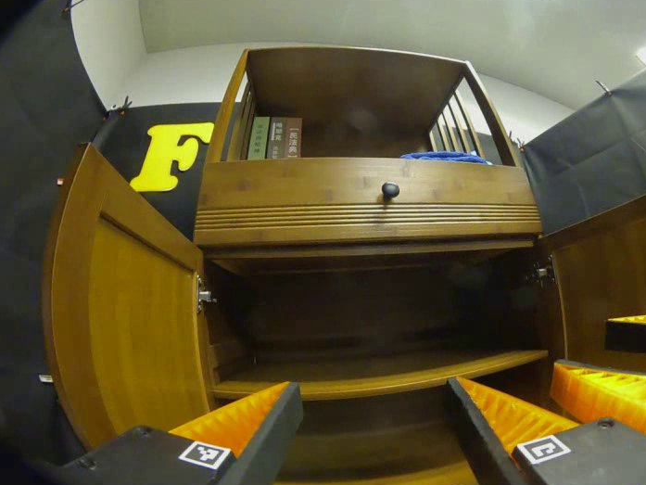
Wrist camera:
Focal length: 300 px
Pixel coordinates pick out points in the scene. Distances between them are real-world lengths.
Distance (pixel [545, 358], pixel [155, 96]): 2.156m
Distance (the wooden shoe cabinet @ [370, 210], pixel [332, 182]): 0.076m
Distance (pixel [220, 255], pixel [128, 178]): 0.718m
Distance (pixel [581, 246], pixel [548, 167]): 1.130m
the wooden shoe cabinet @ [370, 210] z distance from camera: 0.418m
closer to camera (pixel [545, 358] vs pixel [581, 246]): Pixel [581, 246]
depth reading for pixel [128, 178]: 0.827m
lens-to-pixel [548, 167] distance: 1.097m
